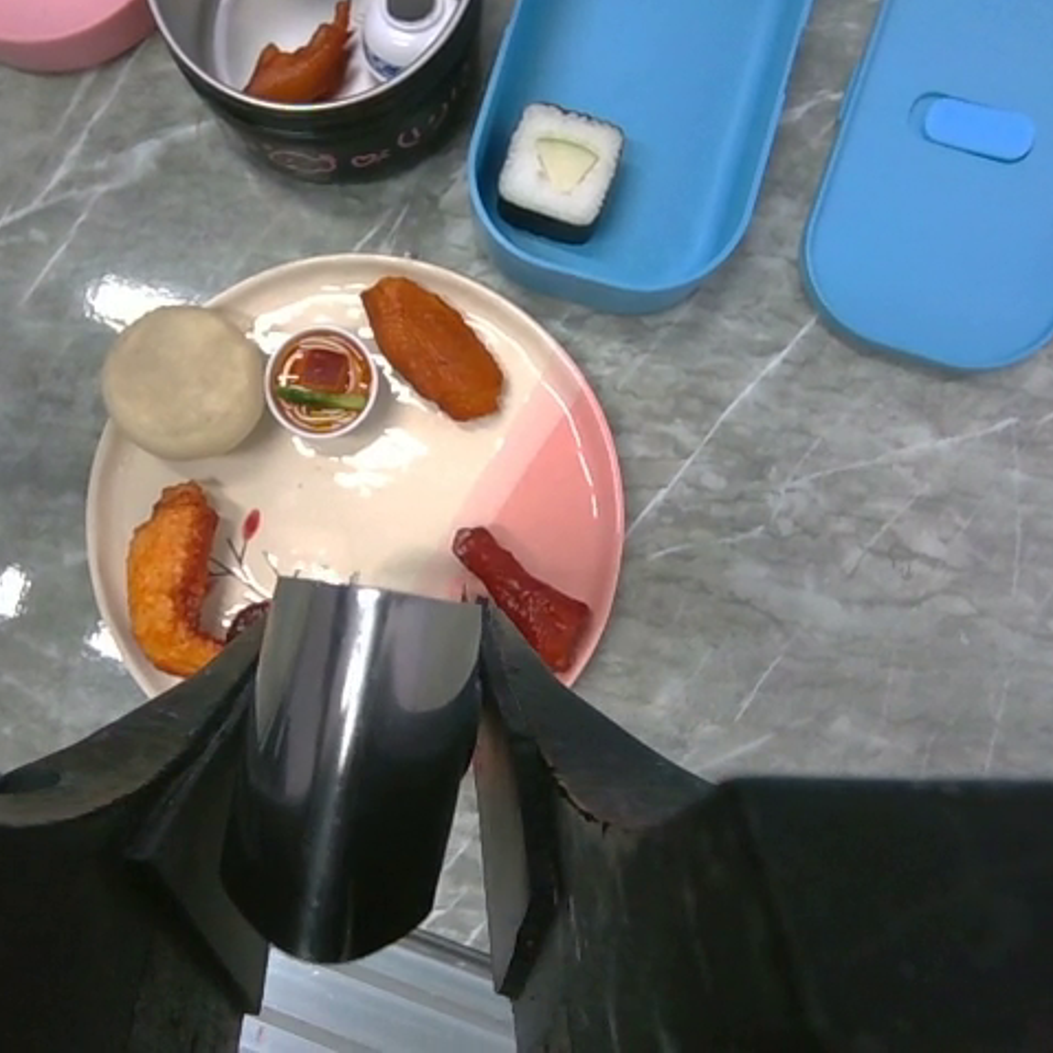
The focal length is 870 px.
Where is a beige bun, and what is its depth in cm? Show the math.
Location: (183, 372)
Opposite edges: (102, 382), (262, 382)
Span in the image = 262 - 102 = 160 px
Real span: about 5.8 cm
Distance = focal length * real span / span in the image = 870 * 5.8 / 160 = 31.5 cm
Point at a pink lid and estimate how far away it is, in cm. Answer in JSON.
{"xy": [16, 36], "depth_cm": 34.7}
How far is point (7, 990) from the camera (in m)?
0.053
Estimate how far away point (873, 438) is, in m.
0.336
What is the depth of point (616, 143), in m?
0.319
